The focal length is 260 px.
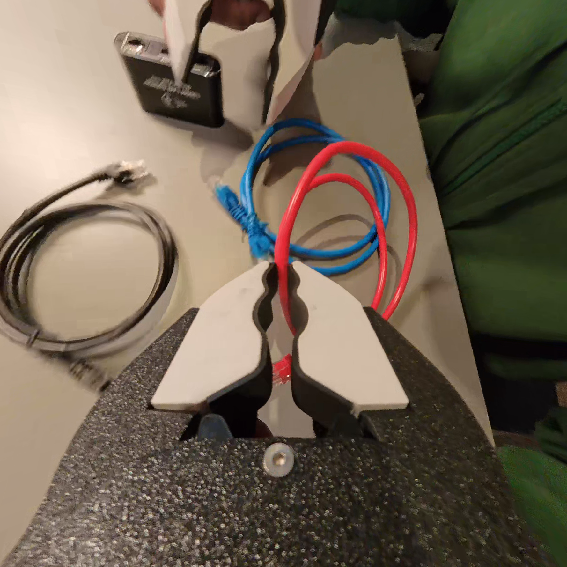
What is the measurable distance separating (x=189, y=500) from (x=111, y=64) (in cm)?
34.5

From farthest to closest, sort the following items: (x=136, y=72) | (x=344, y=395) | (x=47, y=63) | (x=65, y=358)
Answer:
(x=47, y=63), (x=136, y=72), (x=65, y=358), (x=344, y=395)

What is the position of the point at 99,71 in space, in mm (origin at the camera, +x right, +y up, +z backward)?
(-170, 195, -236)

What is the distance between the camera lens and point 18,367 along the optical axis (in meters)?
0.169

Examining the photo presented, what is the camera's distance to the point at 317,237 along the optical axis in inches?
9.25

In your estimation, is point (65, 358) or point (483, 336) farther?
point (483, 336)

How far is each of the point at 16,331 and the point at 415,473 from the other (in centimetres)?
22.3

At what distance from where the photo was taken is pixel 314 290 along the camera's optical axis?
0.338ft

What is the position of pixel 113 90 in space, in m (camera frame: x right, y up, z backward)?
(-0.155, 0.177, -0.235)

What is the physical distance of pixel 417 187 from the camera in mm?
270

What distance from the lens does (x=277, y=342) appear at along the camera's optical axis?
20.5 cm

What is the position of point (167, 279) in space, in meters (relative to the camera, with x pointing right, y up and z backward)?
(-0.087, 0.003, -0.191)

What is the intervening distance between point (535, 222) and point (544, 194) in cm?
2.0

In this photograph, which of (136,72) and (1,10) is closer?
(136,72)

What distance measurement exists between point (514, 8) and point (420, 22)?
16.5 centimetres

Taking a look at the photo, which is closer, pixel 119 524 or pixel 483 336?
pixel 119 524

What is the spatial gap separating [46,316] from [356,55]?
0.404m

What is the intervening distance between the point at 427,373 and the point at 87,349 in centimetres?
19.1

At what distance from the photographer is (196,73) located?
0.644 feet

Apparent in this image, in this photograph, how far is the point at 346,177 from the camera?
0.200 metres

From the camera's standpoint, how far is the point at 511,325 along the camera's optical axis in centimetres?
22.1

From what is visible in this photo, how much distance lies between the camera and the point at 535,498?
0.188 metres

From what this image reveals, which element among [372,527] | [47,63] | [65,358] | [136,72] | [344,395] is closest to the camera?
[372,527]
